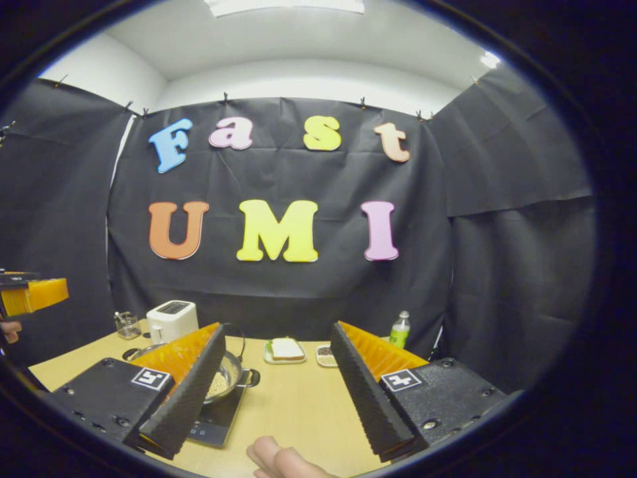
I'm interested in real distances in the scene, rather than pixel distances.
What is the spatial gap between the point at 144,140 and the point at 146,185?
0.363 m

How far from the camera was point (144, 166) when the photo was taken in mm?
780

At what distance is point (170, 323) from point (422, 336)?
45.53 inches

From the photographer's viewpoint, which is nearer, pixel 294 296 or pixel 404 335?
pixel 404 335

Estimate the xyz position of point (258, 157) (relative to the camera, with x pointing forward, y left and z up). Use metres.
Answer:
(0.983, 0.288, 0.477)

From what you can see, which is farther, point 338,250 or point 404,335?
point 338,250

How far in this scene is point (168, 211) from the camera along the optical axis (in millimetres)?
816

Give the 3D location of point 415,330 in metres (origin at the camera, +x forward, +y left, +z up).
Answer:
(0.937, -0.528, -0.519)

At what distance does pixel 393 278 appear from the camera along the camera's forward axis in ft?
3.195

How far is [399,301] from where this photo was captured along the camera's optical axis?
3.172 feet

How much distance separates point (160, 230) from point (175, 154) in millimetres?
470

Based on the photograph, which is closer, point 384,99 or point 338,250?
point 338,250

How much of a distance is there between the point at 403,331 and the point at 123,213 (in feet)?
4.400

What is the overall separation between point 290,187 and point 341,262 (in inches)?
18.18

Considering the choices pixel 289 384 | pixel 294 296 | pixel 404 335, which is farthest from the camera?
pixel 294 296

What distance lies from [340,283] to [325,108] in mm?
1108

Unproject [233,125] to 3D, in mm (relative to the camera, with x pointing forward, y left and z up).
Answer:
(977, 443, 736)

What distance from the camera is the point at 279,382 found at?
1.574 feet

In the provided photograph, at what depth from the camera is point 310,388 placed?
46.7cm

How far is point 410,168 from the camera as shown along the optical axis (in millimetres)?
1022

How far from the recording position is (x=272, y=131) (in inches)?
39.52

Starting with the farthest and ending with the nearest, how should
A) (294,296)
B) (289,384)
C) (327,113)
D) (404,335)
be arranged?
(327,113) > (294,296) > (404,335) > (289,384)

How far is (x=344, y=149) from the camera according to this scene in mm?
1033
